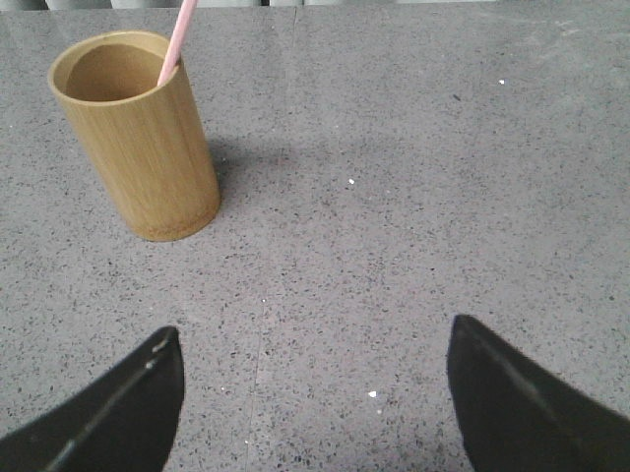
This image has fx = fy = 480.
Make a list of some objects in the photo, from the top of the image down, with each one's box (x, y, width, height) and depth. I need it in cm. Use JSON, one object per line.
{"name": "pink stick", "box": [158, 0, 40, 87], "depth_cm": 27.6}
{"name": "bamboo cup", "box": [48, 30, 172, 211], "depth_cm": 29.3}

